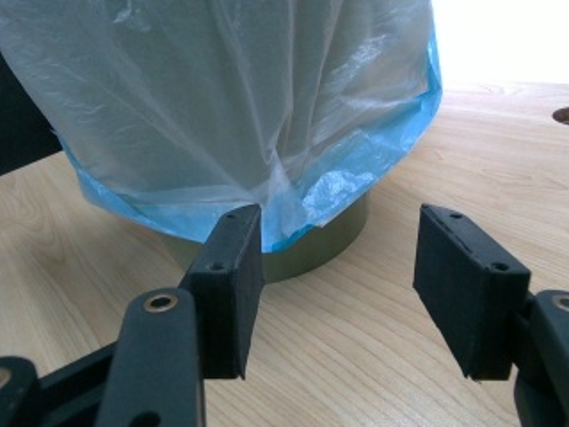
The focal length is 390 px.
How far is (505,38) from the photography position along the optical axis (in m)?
1.531

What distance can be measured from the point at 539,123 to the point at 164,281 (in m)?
0.363

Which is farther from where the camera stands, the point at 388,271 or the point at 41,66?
the point at 388,271

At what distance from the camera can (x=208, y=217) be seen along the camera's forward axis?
0.209 m

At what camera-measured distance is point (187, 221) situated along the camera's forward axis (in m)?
0.208

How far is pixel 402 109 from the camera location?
214mm

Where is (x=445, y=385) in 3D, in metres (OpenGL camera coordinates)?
(0.074, -0.079, -0.174)

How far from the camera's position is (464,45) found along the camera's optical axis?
165.8 cm

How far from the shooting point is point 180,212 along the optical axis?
0.689 feet

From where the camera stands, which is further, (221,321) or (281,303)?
(281,303)

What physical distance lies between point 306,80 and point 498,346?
147mm

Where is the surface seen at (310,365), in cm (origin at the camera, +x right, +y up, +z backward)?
(1.3, -7.8, -19.8)

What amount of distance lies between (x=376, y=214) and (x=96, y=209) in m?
0.277

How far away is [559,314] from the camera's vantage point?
0.195ft

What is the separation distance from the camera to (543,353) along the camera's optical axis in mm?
58

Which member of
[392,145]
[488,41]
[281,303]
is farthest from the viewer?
[488,41]

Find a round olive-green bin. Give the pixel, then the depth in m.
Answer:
(322, 244), 0.252 m

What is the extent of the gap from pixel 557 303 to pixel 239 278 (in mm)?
57
